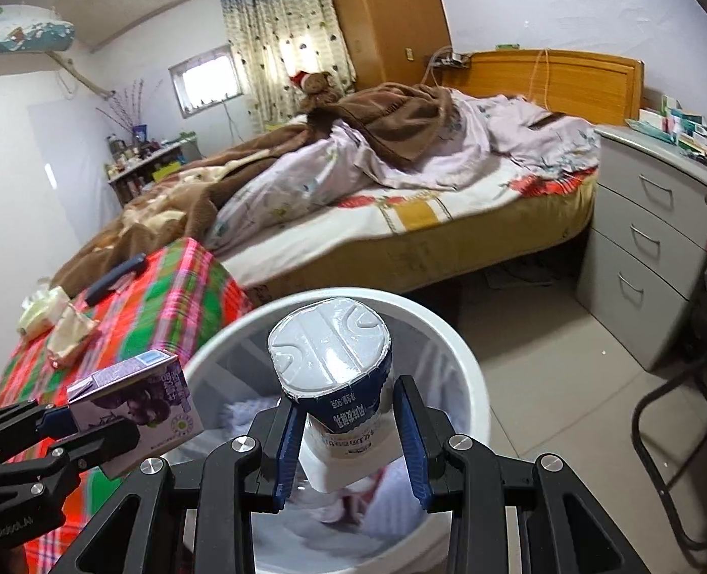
Q1. Distance of point (456, 441) from camera < 4 cm?
A1. no

Q2. Does the camera see the white yogurt cup at (336, 372) at a greater distance than point (495, 210)?
A2. no

Q3. For this image, determine the depth of point (197, 248). No need to be exact.
A3. 49 cm.

Q4. Determine the distance from point (197, 248) to the white yogurt cup at (336, 372). No need to be exact.
A4. It comes to 48 cm.

Q5. Work out how far point (495, 210) is from point (456, 441). No need to be exact.
A5. That's roughly 67 cm.

Q6. what is distance of point (516, 408) to the camera
No need to be exact.
A6. About 63 cm.

